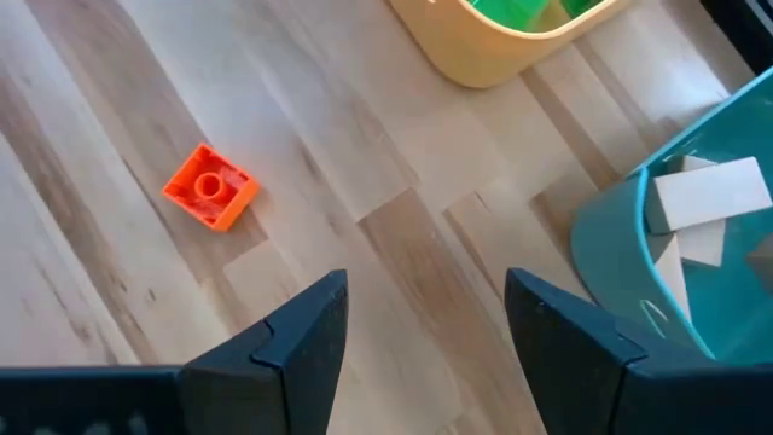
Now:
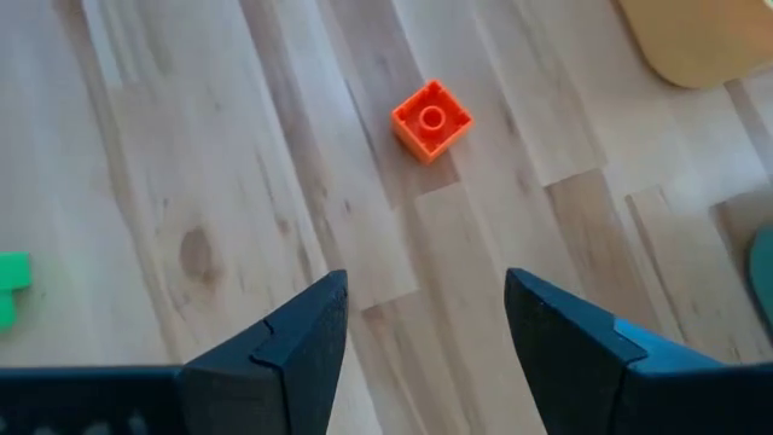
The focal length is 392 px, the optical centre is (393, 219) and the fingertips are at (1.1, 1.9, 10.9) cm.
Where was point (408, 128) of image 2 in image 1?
[183, 203]
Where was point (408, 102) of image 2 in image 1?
[178, 175]
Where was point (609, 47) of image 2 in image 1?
[400, 62]
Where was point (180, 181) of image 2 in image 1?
out of view
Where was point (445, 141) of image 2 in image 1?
[225, 209]
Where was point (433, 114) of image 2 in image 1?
[210, 181]
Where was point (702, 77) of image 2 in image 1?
[489, 76]
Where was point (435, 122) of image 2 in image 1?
[214, 189]
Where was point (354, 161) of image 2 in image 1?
[151, 246]
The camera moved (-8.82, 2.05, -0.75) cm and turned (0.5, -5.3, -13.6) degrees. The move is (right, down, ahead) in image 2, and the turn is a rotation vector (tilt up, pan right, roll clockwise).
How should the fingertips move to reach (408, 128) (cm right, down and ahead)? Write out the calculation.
Match in image 1: (183, 203)
Lens distortion: small
Corrected for the turn = (183, 203) rotated by (-0.5, 5.3, 13.6) degrees = (236, 164)
Parallax in x = 236 - 408 = -172 px
Pixels from centre = 236 - 393 = -157 px
Depth = (focal length * move right - pixels from centre * move ahead) / parallax = (392 * (-8.82) - (-157) * (-0.75)) / (-172) = (-3457.44 - 117.75) / (-172) = -3575.19 / (-172) = 20.8 cm
Right of the camera = (x - centre x) * depth / focal length = (408 - 393) * 20.8 / 392 = 0.8 cm
Down from the camera = (y - centre y) * depth / focal length = (128 - 219) * 20.8 / 392 = -4.8 cm
Offset = (right, down, depth) - fingertips = (0.8, -4.8, 20.8) - (1.1, 1.9, 10.9) = (-0.3, -6.7, 9.9) cm
Between the fingers? no
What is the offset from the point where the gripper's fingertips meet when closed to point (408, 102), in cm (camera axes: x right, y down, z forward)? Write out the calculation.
Match in image 1: (178, 175)
Lens distortion: small
Corrected for the turn = (178, 175) rotated by (-0.5, 5.3, 13.6) degrees = (238, 137)
Parallax in x = 238 - 408 = -170 px
Pixels from centre = 238 - 393 = -155 px
Depth = (focal length * move right - pixels from centre * move ahead) / parallax = (392 * (-8.82) - (-155) * (-0.75)) / (-170) = (-3457.44 - 116.25) / (-170) = -3573.69 / (-170) = 21.0 cm
Right of the camera = (x - centre x) * depth / focal length = (408 - 393) * 21.0 / 392 = 0.8 cm
Down from the camera = (y - centre y) * depth / focal length = (102 - 219) * 21.0 / 392 = -6.3 cm
Offset = (right, down, depth) - fingertips = (0.8, -6.3, 21.0) - (1.1, 1.9, 10.9) = (-0.3, -8.2, 10.1) cm
Between the fingers? no
